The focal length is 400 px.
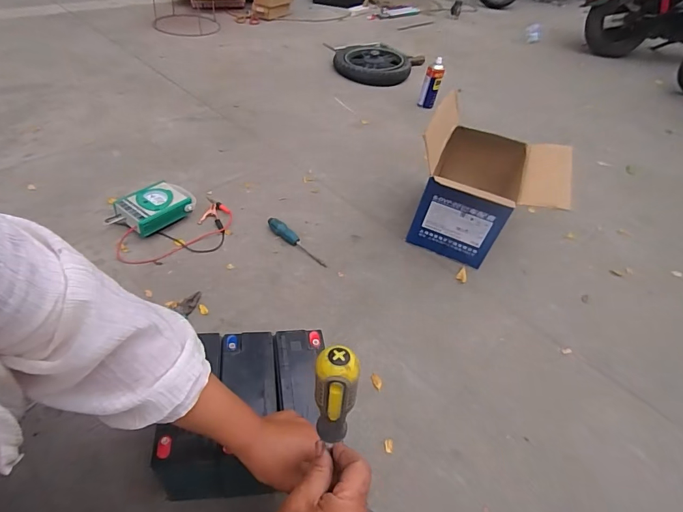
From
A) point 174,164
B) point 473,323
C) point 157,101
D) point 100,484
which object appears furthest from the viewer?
point 157,101

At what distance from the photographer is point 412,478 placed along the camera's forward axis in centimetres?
65.7

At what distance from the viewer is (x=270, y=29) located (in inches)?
84.58

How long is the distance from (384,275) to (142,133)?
916 mm

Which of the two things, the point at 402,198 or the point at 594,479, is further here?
the point at 402,198

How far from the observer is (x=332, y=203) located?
113.0 centimetres

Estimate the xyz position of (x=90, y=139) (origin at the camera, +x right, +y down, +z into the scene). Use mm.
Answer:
(-794, -371, 1192)

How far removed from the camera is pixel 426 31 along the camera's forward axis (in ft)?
8.43

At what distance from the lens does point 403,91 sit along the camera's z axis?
178.2 cm

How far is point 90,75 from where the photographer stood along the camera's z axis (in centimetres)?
146.1

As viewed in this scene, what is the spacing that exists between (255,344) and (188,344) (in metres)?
0.22

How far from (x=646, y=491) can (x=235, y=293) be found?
807 millimetres

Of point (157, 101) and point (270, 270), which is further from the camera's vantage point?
point (157, 101)

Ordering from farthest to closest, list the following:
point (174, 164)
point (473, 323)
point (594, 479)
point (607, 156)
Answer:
point (607, 156) > point (174, 164) > point (473, 323) > point (594, 479)

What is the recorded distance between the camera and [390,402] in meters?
0.73

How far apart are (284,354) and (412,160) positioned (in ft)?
3.13

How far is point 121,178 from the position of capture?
1.06m

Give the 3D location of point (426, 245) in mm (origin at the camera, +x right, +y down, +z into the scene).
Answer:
(212, -26, 1040)

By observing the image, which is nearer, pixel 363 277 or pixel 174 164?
pixel 363 277

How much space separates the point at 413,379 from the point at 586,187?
103.2 cm

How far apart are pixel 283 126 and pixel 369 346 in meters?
0.92

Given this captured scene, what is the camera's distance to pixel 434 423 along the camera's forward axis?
2.364 feet

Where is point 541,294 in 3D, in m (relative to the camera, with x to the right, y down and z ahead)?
(0.474, 0.093, 1.006)
